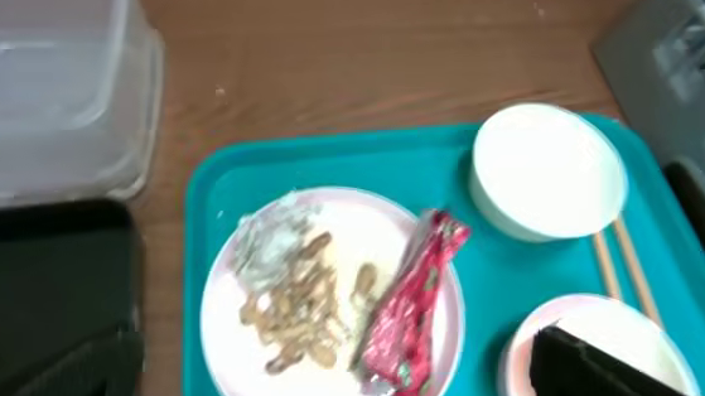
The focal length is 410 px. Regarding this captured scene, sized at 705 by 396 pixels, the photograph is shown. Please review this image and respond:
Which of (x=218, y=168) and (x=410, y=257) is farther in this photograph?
(x=218, y=168)

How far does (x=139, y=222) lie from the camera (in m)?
0.330

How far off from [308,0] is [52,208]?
0.329 m

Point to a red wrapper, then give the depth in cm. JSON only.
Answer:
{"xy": [410, 309], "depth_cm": 26.7}

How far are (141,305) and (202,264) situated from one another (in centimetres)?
5.3

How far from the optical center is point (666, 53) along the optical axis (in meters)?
0.372

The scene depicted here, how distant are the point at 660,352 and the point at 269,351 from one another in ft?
0.852

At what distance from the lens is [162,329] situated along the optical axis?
0.974 ft

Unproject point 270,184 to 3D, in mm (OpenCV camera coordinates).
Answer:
(-71, -11, 350)

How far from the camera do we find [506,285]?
0.331 m

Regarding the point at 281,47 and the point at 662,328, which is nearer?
the point at 662,328

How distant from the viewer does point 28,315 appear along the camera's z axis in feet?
0.948

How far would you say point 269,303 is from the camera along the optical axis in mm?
299

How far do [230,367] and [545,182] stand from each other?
301 millimetres

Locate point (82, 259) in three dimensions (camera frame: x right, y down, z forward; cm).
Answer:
(-21.0, 4.8, 31.0)

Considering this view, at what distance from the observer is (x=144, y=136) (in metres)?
0.352

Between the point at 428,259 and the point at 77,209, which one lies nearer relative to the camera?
the point at 428,259

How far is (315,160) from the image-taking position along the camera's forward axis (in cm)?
36.3
